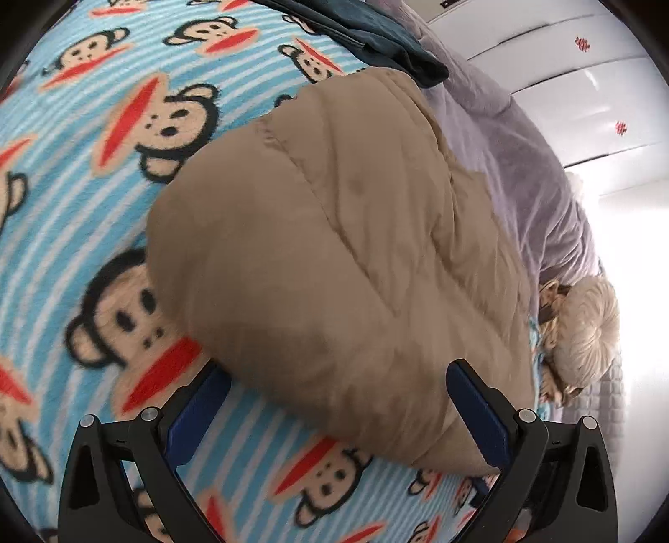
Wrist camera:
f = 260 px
Input: Using depth, how far is the folded tan puffer jacket located at (x=343, y=267) from the spot at pixel (x=301, y=243)?
Output: Around 1.9 centimetres, point to point.
Input: Less than 34 centimetres from the camera: is that where the lilac duvet located at (x=523, y=176) is?
Output: no
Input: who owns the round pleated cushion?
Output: can't tell from the photo
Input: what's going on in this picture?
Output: a gripper with two open fingers is over a bed with a puffy brown bundle, some dark folded cloth, a greyish-purple cover and a round pleated cushion on it.
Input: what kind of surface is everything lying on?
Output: it's a bed covered with a blue striped blanket with cartoon monkeys on it.
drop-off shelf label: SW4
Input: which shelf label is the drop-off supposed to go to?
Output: SW4
